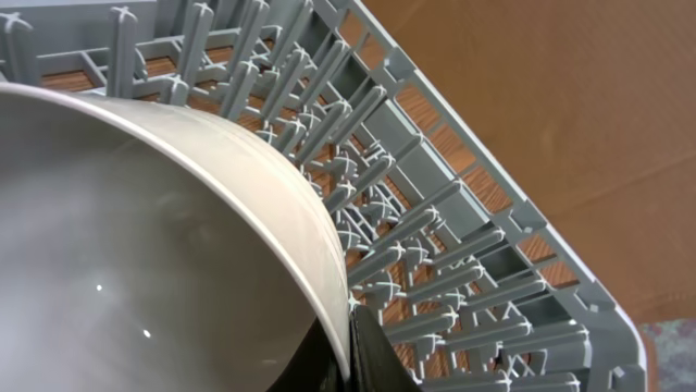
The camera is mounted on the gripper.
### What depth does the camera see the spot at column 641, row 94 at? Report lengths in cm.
Somewhere near 41.7 cm.

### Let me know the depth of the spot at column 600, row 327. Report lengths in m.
The depth is 0.326 m.

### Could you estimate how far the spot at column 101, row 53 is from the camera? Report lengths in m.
The spot at column 101, row 53 sits about 0.253 m away.

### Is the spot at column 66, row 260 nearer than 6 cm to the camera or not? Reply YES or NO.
NO

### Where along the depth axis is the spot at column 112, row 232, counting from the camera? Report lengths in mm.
Maybe 126 mm.

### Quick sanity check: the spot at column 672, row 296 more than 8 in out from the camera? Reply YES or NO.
YES

